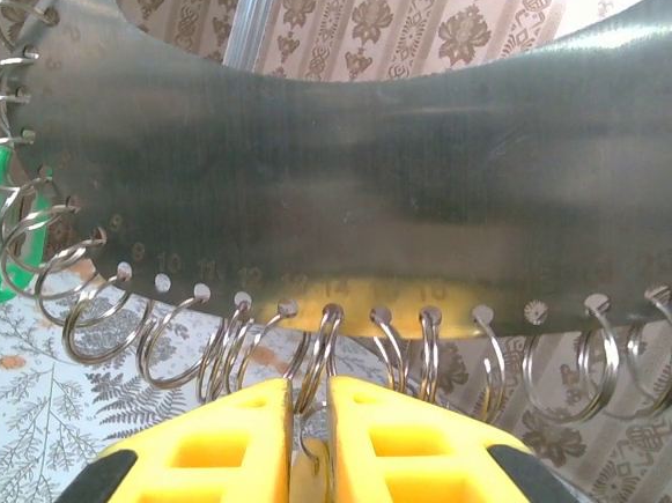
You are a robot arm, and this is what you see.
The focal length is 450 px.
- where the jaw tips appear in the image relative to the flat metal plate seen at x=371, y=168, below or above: below
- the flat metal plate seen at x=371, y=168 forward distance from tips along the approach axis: 1.3 cm
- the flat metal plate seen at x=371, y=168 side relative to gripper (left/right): right
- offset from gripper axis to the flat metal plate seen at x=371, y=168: right 1.2 cm, up 4.5 cm
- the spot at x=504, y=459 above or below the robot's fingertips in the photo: below
